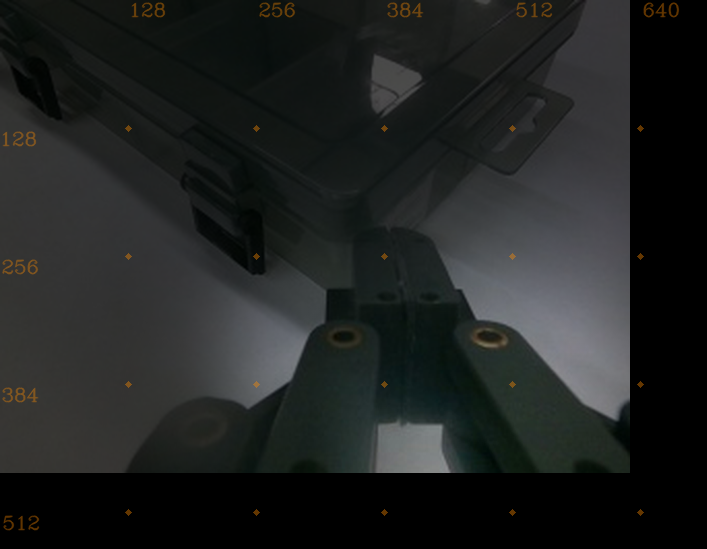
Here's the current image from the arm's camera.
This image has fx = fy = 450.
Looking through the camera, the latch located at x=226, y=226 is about 12.2 cm away.
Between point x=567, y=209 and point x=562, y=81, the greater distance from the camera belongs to point x=562, y=81.
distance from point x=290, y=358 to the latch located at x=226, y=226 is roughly 3.9 cm
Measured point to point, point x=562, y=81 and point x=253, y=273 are 16.3 cm apart.
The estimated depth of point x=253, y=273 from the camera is 13.1 cm.
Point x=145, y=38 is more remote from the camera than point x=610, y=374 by 2.4 cm.
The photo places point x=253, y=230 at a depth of 12.1 cm.
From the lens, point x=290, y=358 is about 12.0 cm away.
